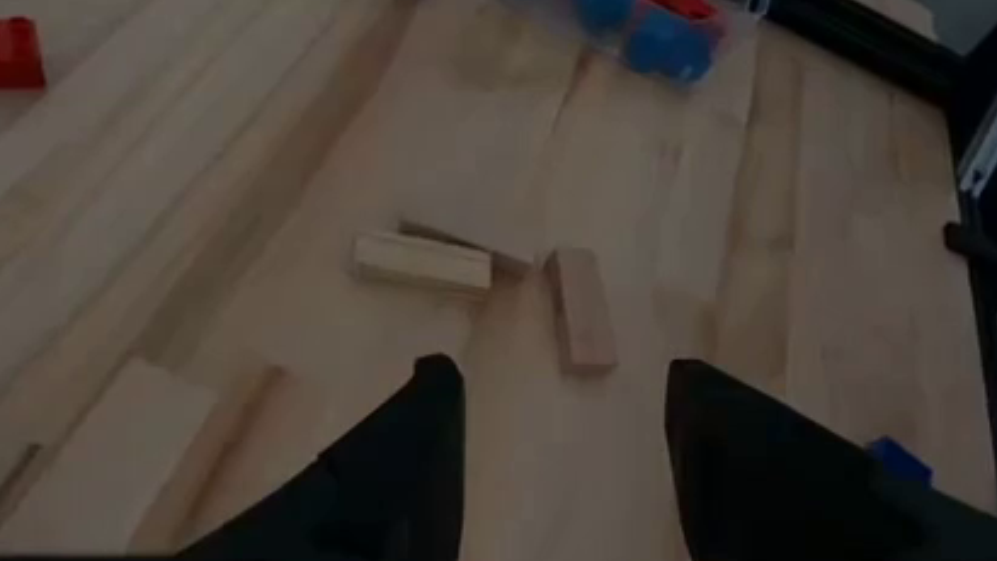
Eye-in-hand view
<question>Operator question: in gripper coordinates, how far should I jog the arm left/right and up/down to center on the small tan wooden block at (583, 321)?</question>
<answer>right 34 millimeters, down 119 millimeters</answer>
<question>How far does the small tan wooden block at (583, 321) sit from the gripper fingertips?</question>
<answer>~318 millimeters</answer>
